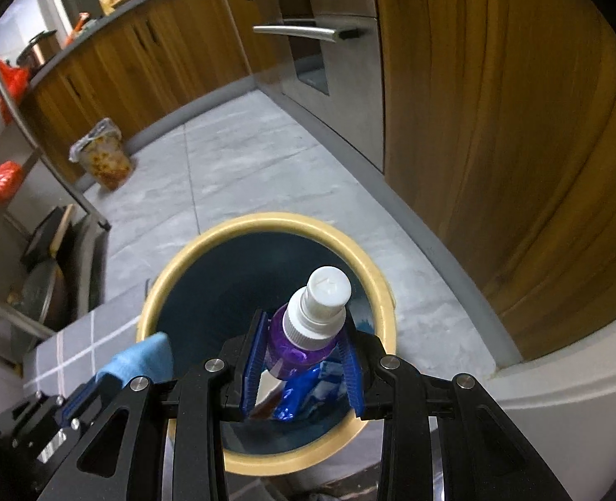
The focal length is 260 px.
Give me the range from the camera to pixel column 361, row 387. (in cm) 7.3 cm
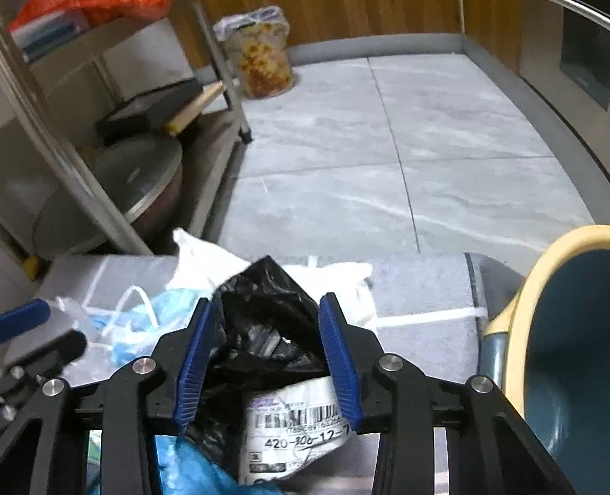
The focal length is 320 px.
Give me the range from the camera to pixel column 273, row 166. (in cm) 76.4 cm
